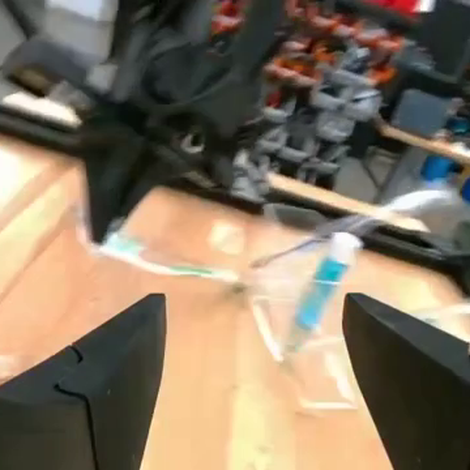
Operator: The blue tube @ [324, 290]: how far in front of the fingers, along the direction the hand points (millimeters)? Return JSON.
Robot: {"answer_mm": 238}
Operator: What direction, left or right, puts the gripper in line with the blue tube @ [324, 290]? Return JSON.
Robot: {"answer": "right"}
